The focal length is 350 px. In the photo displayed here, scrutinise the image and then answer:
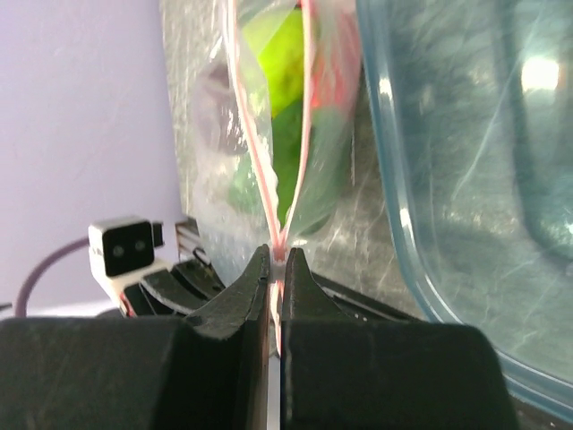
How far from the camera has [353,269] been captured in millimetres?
346

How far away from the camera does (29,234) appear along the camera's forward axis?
0.623 m

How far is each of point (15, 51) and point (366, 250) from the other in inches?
25.84

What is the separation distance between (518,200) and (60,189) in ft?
2.327

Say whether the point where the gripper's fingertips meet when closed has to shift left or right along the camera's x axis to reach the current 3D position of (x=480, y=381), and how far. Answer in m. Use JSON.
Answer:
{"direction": "right", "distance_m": 0.022}

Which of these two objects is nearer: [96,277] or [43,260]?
[96,277]

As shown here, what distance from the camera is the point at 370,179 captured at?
0.309 metres

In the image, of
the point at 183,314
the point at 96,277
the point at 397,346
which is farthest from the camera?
the point at 96,277

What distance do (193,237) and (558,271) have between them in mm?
614

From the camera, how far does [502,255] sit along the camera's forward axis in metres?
0.228

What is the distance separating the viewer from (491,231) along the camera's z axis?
0.758 ft

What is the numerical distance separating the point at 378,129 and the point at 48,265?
64.5cm

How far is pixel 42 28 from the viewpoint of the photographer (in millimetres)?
591

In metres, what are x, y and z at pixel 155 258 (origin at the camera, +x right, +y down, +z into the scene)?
(-0.120, 0.039, 0.304)

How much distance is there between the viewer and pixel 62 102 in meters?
0.622

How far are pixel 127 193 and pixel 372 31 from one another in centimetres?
59.3

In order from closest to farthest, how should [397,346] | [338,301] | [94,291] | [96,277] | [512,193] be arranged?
[397,346] → [512,193] → [96,277] → [338,301] → [94,291]

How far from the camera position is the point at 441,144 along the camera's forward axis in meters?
0.250

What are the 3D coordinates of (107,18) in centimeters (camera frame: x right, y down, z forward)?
(-34.3, -36.0, 64.2)

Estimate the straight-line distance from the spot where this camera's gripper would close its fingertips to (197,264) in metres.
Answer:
0.160

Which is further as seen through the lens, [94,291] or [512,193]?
[94,291]

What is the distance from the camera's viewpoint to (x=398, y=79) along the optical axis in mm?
269

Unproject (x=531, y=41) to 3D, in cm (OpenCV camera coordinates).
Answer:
(13.4, -9.6, 19.6)

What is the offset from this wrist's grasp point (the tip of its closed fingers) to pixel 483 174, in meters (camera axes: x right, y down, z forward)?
(0.130, -0.044, 0.080)

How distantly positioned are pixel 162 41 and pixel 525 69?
2.274 ft

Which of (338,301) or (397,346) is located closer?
(397,346)

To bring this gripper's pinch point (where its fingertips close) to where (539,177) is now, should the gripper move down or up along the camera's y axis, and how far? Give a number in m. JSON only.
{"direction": "up", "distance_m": 0.039}
